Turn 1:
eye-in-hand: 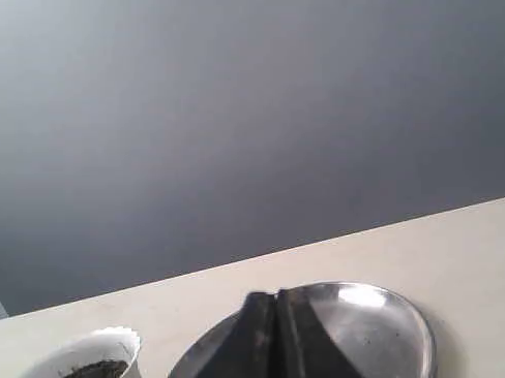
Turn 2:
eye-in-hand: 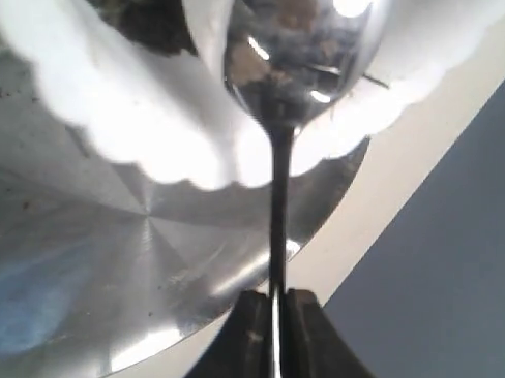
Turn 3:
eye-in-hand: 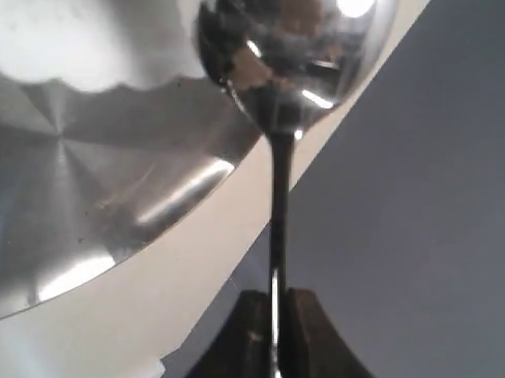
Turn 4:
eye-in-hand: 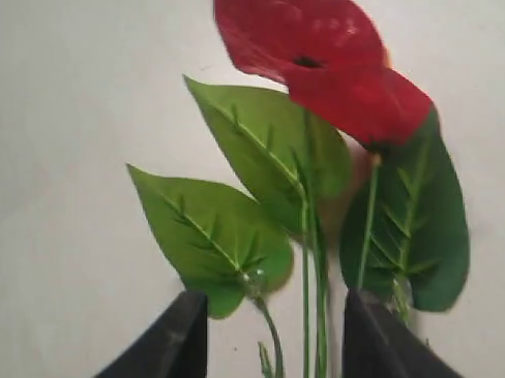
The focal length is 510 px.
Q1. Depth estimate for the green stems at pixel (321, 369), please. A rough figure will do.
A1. Approx. 29 cm.

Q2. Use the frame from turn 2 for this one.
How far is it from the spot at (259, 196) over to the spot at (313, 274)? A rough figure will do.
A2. Approx. 19 cm.

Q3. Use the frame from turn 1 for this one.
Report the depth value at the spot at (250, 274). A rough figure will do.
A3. Approx. 69 cm.

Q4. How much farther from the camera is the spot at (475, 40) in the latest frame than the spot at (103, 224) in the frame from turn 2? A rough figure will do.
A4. 10 cm.

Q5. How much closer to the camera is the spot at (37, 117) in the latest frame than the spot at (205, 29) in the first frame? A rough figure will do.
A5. 47 cm.

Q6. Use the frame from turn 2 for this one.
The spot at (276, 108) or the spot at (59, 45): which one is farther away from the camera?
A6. The spot at (276, 108).

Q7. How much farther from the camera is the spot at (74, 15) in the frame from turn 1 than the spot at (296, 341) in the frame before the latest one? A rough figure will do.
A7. 82 cm.

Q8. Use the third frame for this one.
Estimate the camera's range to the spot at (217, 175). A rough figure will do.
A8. Approx. 33 cm.

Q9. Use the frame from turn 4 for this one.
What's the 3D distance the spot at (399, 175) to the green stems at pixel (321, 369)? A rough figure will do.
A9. Approx. 12 cm.

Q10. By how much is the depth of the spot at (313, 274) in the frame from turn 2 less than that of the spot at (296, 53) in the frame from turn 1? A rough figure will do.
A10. 44 cm.

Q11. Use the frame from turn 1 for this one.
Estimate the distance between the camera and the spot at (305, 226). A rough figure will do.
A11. Approx. 102 cm.

